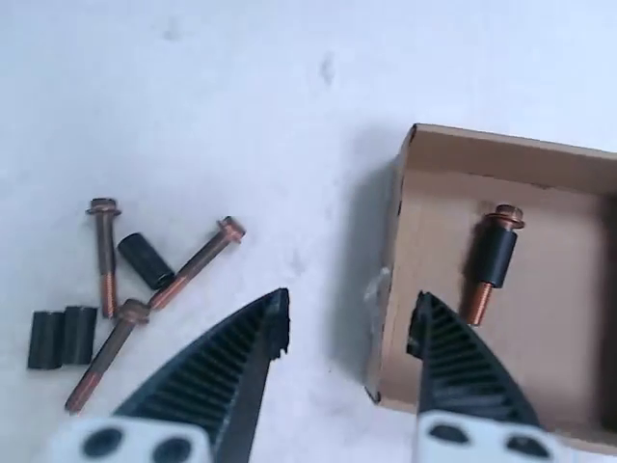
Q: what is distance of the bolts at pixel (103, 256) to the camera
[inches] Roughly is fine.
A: Around 10 inches.
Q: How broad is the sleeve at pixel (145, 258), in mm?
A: Around 16 millimeters.
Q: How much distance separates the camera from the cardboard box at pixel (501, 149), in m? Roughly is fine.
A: Around 0.23 meters.
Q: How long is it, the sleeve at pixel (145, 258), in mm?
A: Around 36 millimeters.
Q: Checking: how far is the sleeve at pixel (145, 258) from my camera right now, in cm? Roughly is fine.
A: Around 26 centimeters.
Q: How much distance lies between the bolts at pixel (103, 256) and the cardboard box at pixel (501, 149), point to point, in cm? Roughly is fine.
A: Around 24 centimeters.
